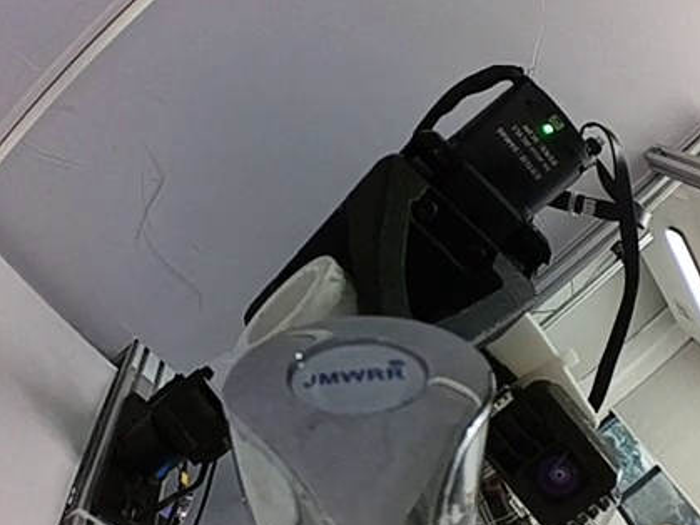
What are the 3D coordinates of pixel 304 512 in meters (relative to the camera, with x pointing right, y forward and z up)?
(-0.005, 0.060, -0.028)

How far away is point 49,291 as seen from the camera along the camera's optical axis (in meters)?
0.662

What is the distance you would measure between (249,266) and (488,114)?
1.658 feet

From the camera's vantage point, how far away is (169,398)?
523mm

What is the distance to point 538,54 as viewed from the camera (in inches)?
25.28

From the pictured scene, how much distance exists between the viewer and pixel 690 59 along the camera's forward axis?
0.660m

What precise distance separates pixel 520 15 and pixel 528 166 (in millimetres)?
477

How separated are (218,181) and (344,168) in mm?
153

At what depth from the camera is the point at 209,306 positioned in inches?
28.43

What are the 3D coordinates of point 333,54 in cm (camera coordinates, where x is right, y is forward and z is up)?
(-2.0, 62.0, 23.7)

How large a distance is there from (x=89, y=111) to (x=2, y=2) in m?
0.177

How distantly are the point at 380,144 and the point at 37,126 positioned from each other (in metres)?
0.415

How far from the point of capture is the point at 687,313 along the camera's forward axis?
453.4cm

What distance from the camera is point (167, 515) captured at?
555 mm

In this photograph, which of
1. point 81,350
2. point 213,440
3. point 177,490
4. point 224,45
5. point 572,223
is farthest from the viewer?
point 572,223

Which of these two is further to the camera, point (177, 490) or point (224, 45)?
point (224, 45)

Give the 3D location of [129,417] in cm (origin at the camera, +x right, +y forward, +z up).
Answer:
(-25.4, 60.9, -18.0)

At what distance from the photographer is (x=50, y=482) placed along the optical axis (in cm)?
46.7

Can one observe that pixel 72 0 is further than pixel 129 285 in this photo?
No

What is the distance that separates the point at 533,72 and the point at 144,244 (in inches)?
20.77

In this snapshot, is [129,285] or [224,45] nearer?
[224,45]

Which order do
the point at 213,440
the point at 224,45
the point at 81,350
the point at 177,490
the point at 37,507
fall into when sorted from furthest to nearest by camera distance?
1. the point at 81,350
2. the point at 224,45
3. the point at 177,490
4. the point at 213,440
5. the point at 37,507

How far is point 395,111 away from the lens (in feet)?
2.141
